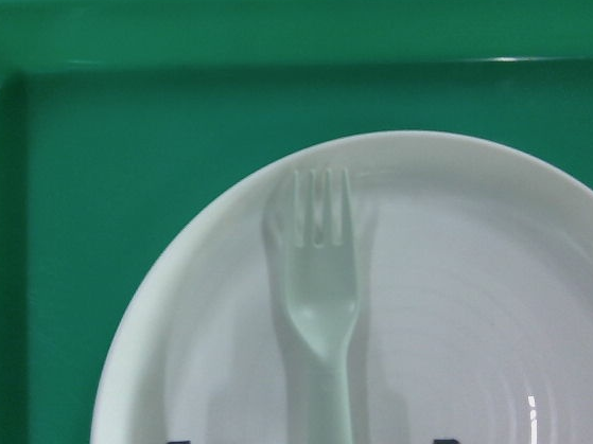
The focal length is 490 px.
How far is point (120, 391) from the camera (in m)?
0.142
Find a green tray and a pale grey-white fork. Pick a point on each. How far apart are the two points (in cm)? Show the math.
Green tray: pixel (111, 89), depth ≈ 16.8 cm
Pale grey-white fork: pixel (321, 290), depth ≈ 15.9 cm
Difference in the image plane ≈ 9.7 cm
Depth difference = 16.8 - 15.9 = 0.9 cm
Total distance = √(difference in the image plane² + depth difference²) = √(9.7² + 0.9²) = 9.7 cm
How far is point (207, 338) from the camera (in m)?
0.157
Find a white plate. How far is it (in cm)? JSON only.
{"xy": [484, 343], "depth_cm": 16.0}
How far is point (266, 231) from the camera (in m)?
0.159
